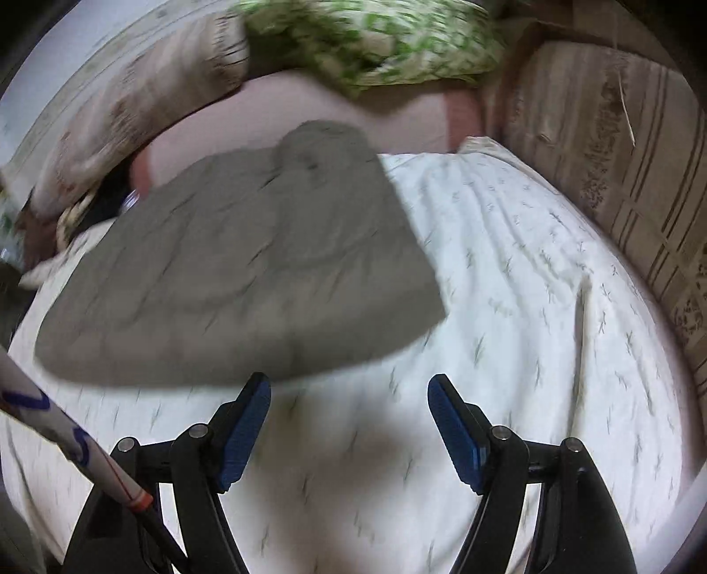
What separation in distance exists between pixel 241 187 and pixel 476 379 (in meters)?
0.271

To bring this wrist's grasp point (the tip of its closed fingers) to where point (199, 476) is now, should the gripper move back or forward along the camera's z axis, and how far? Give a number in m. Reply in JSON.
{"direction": "back", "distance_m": 0.078}

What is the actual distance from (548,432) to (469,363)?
0.292 ft

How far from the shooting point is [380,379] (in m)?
0.207

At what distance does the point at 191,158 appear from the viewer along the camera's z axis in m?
0.413

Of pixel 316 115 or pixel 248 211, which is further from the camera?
pixel 316 115

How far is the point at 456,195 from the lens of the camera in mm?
332

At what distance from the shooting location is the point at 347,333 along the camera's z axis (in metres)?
0.172

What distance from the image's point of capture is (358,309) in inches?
6.53

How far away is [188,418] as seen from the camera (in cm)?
20.1

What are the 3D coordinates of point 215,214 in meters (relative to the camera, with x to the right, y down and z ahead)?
(-0.118, -0.079, 0.210)

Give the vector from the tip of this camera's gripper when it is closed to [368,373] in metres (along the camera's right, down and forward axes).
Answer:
(0.013, 0.019, 0.082)

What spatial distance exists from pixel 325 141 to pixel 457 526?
1.211 feet

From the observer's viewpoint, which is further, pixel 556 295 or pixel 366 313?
pixel 556 295

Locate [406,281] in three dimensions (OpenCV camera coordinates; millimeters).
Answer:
(36, -14, 170)

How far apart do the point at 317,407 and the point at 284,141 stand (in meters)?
0.311

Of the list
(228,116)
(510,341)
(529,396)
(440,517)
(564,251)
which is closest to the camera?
(440,517)

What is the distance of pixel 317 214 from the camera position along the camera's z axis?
200 mm

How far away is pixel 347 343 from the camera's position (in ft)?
0.584

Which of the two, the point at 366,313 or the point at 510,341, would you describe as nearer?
the point at 366,313

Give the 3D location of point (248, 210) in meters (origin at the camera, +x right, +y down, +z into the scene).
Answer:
(-0.086, -0.079, 0.210)

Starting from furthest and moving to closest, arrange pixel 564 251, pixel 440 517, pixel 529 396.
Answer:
pixel 564 251
pixel 529 396
pixel 440 517

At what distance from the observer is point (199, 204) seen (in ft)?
0.732

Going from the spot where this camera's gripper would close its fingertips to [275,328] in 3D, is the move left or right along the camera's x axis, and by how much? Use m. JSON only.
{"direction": "left", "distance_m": 0.048}

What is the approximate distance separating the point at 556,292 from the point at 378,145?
39.2cm

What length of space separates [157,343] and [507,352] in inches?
10.99

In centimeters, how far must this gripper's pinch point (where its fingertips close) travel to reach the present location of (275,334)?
6.5
